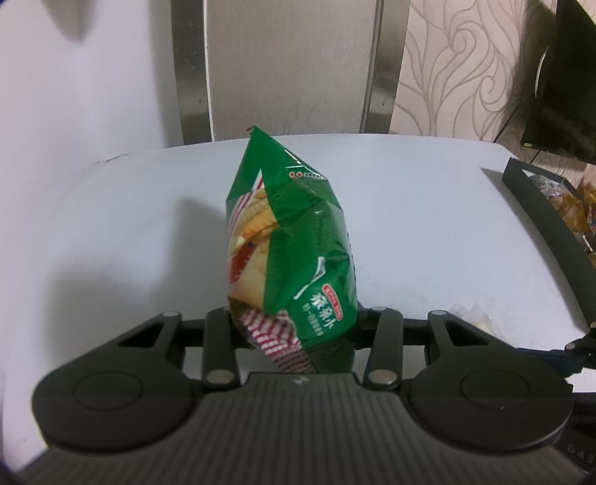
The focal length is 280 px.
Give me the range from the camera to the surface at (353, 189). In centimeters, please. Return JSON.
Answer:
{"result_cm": 29.1}
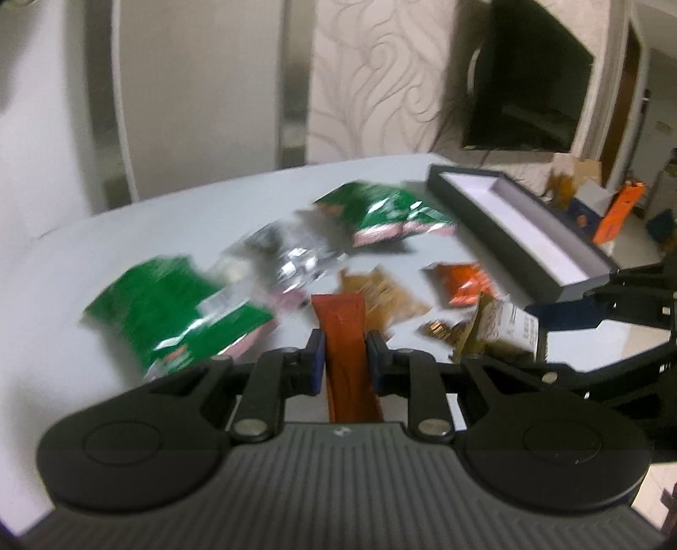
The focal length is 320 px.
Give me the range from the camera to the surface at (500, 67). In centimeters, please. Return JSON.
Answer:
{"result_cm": 64.0}
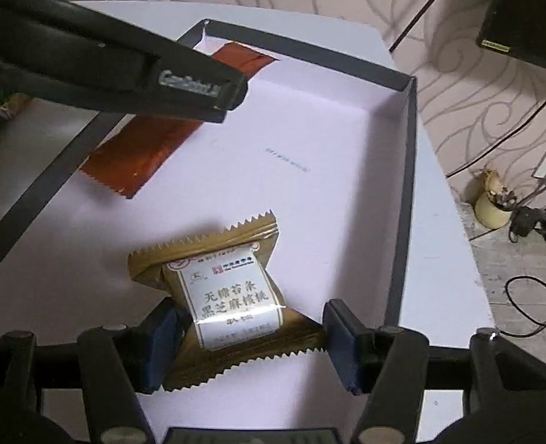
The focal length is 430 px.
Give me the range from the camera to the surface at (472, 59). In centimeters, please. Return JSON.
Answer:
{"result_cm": 58.7}
